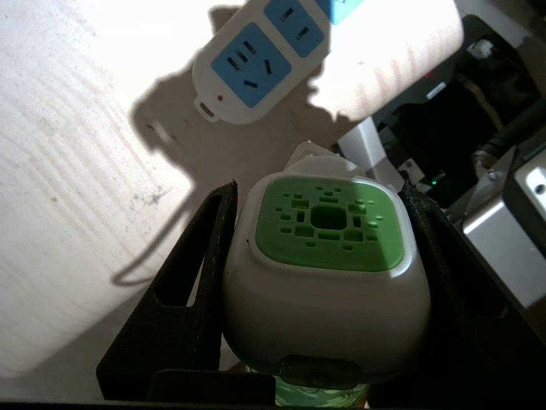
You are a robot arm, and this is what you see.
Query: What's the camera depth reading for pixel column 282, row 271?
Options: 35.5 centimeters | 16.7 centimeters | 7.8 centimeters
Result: 7.8 centimeters
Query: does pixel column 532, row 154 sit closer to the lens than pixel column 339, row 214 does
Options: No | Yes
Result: No
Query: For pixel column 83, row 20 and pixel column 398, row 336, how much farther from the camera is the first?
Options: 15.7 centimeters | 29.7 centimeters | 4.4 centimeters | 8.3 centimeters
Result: 15.7 centimeters
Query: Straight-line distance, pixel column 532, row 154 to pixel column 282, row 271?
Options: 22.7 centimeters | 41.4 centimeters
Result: 41.4 centimeters
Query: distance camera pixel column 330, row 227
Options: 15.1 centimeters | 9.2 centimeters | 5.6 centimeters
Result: 9.2 centimeters
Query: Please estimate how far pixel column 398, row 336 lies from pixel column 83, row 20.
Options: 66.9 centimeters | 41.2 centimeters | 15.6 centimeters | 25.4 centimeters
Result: 25.4 centimeters
